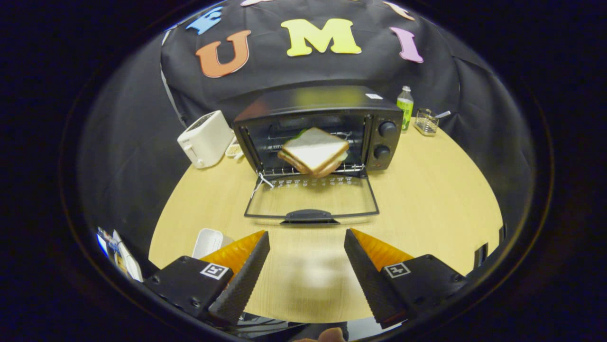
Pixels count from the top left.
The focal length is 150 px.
Need depth of the white-bread sandwich at x=314, y=151 from the camera.
(a) 19.6 inches (b) 12.2 inches
Answer: (b)
Estimate the camera's range to the round light-wood bench at x=427, y=199.
(a) 11.4 inches (b) 17.7 inches
Answer: (a)
Hey, which is nearer the camera, the point at x=306, y=223 or the point at x=289, y=88?
(a) the point at x=289, y=88 (b) the point at x=306, y=223
Answer: (b)
What's the 3D distance the round light-wood bench at x=427, y=199 to the white-bread sandwich at x=314, y=151?
(a) 24.5 inches (b) 12.4 inches
Answer: (b)
